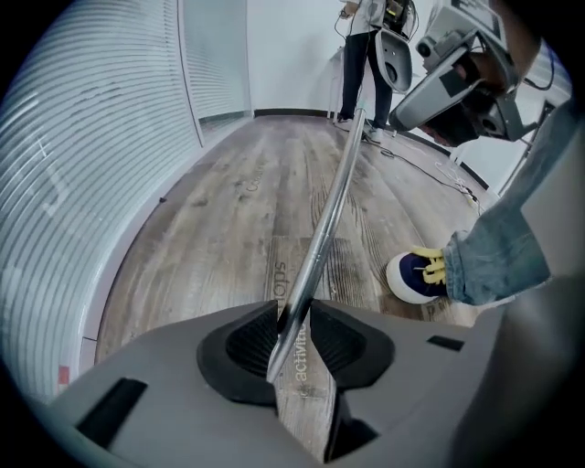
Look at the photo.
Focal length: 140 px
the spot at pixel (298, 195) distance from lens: 38.2 cm
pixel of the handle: (328, 214)
